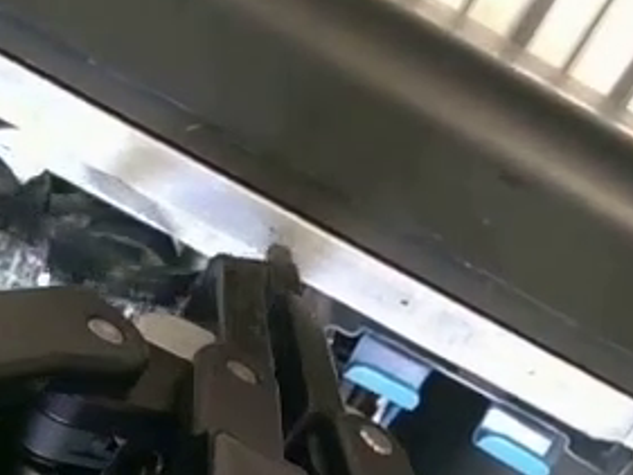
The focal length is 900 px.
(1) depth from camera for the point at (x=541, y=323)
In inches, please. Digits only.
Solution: 6.6
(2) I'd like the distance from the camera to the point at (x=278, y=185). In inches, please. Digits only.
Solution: 6.5
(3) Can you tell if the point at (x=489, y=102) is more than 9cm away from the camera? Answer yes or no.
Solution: Yes.
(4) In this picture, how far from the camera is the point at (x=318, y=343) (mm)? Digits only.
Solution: 143
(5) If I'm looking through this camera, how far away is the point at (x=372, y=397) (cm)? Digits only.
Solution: 19.7
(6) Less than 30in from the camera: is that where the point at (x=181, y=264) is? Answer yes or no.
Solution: Yes.
